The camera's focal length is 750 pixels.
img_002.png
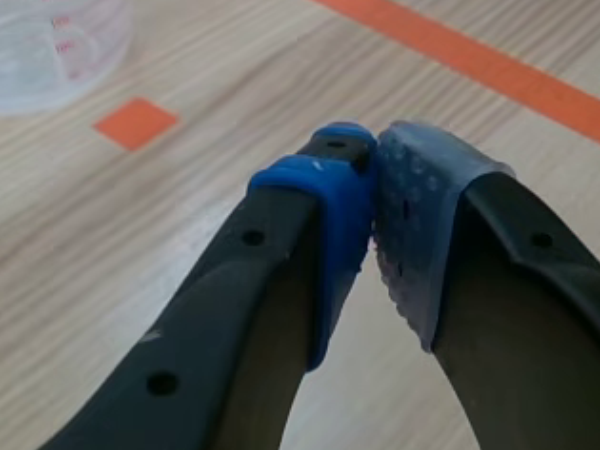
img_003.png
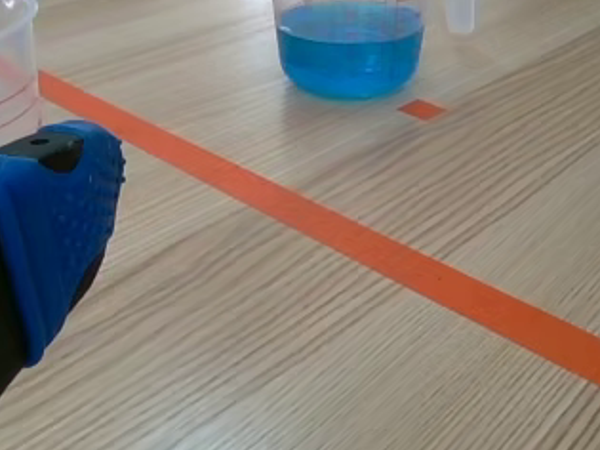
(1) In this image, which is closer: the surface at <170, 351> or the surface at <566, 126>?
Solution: The surface at <170, 351>.
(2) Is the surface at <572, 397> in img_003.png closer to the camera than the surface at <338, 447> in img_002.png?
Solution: No.
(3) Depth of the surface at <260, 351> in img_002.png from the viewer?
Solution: Approx. 95 mm.
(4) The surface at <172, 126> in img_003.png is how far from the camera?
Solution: Approx. 368 mm.
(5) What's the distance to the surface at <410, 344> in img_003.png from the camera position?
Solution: Approx. 232 mm.
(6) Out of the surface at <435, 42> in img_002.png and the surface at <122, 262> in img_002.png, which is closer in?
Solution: The surface at <122, 262> in img_002.png.
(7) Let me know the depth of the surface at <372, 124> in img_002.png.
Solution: Approx. 234 mm.
